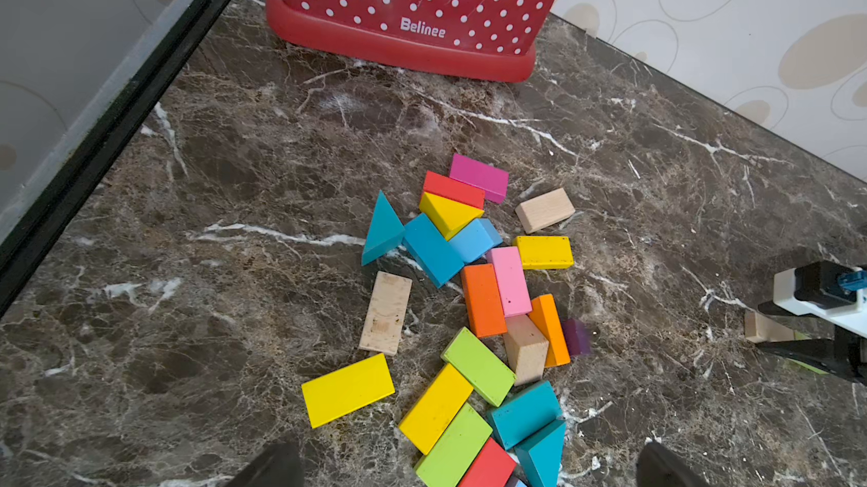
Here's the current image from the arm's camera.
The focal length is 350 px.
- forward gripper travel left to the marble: 15.3 cm
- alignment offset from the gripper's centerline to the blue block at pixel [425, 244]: left by 3.4 cm; down by 3.3 cm
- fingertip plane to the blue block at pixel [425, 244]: 21.8 cm
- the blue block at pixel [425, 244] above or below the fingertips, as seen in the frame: above
